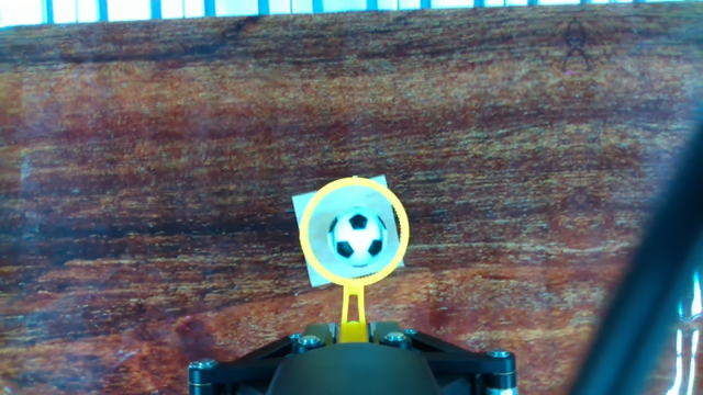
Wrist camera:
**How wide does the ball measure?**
1.3 inches

